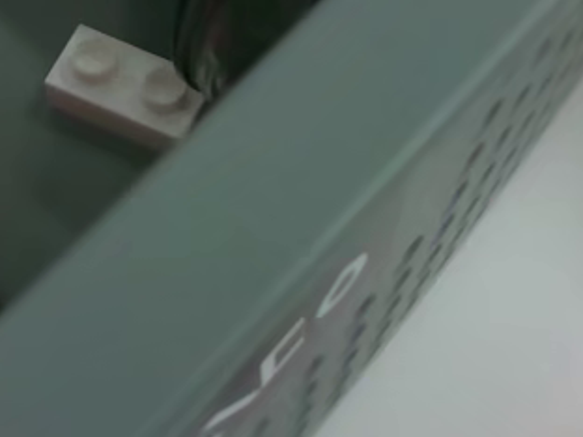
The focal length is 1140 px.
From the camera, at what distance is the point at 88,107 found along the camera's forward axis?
228 mm

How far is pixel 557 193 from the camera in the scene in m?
0.235

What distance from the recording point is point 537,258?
22.9 centimetres

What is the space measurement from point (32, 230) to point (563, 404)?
0.351 feet

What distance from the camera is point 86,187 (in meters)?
0.229

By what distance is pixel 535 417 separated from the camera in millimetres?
217

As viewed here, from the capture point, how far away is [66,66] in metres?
0.227

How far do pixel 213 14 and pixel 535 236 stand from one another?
0.081 meters

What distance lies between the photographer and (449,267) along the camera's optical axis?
227 millimetres

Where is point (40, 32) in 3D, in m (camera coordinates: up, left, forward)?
(0.040, 0.054, 0.243)

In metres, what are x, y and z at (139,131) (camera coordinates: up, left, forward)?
(0.018, 0.030, 0.227)

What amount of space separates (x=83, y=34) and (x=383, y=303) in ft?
0.340

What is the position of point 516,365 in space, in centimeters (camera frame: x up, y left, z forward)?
(-2.8, -4.2, 22.1)

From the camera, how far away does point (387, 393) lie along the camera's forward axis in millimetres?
217

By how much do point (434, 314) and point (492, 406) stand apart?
0.020 m

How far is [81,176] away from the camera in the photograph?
230 mm
